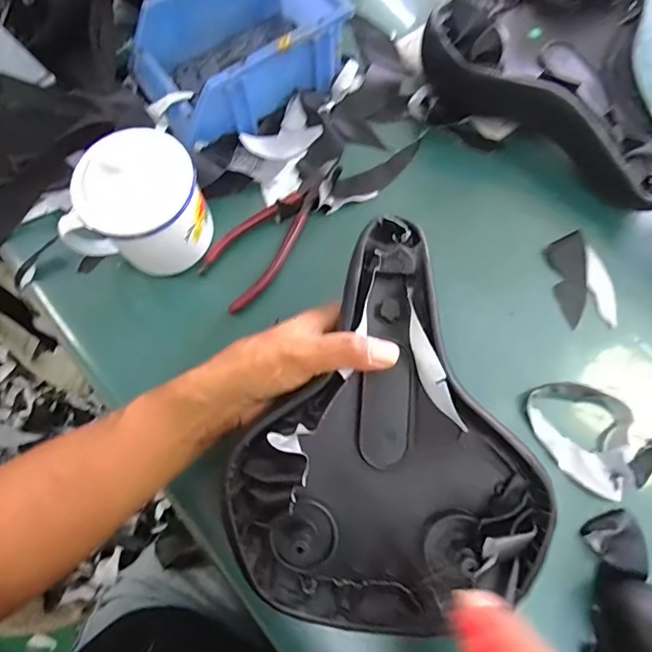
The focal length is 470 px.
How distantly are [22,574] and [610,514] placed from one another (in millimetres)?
374

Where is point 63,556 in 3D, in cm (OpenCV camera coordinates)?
(-15.4, 13.5, 27.6)

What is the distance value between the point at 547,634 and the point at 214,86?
46.1 cm

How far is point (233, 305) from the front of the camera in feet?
1.231

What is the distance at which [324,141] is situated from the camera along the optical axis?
1.384 feet

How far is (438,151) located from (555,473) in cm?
28.5

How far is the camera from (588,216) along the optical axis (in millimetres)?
397

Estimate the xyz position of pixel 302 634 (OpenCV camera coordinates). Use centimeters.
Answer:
(-1.7, 21.9, 34.5)

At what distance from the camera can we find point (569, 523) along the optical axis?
0.337m

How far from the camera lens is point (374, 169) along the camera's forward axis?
41.7cm

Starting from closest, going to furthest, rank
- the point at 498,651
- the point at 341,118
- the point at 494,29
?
the point at 498,651 → the point at 494,29 → the point at 341,118

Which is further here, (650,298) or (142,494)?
(650,298)

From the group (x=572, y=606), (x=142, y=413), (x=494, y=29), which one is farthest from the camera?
(x=494, y=29)

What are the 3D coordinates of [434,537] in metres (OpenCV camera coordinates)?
(0.063, 0.122, 0.281)

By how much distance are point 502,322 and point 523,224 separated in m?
0.095

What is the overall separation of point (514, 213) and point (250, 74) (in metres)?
0.255

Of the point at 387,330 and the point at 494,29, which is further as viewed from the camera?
the point at 494,29

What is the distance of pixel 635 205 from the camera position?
385 millimetres

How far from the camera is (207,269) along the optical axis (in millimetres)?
387

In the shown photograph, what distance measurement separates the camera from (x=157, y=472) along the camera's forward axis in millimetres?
287

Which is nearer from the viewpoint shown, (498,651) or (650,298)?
(498,651)

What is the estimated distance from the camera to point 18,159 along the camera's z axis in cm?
39.5

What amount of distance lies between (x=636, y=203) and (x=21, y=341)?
2.765 feet
